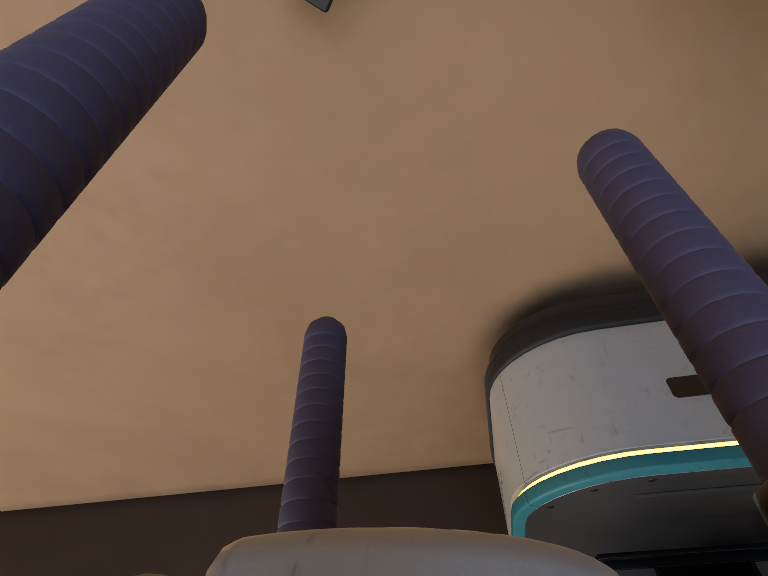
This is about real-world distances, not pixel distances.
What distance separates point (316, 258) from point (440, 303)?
188mm

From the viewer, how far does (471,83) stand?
0.41 meters

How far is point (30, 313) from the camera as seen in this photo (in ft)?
2.07

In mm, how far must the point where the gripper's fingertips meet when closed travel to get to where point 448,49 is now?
313

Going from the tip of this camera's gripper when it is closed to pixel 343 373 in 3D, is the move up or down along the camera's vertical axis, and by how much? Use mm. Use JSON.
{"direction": "down", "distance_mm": 62}

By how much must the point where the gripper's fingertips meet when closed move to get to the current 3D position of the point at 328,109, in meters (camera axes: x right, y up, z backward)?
(-0.050, 0.140, -0.287)

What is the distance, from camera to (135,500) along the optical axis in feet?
3.80

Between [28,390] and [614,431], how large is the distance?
3.015ft

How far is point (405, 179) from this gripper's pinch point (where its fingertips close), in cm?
35.6

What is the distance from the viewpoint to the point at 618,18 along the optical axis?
372 mm

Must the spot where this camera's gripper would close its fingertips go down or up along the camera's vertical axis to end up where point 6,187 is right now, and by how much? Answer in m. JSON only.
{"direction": "down", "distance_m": 0.021}

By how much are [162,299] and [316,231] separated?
0.26m

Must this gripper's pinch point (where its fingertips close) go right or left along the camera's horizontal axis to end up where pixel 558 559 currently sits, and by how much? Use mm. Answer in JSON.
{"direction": "right", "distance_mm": 19}

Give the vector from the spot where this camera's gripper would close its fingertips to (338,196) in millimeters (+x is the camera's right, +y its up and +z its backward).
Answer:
(-48, 72, -358)

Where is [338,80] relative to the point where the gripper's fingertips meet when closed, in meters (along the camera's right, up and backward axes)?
(-0.039, 0.159, -0.268)

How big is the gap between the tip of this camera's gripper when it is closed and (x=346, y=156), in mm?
342

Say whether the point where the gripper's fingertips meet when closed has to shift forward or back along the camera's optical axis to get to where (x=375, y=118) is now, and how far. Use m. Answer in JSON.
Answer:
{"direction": "forward", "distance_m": 0.294}

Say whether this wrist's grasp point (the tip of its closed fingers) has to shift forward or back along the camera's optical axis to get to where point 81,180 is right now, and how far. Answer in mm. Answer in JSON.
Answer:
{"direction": "back", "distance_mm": 81}

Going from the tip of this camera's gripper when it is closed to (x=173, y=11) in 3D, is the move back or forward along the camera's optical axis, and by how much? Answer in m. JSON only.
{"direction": "back", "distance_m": 0.054}

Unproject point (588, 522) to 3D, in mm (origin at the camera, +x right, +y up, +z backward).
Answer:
(241, -277, -523)
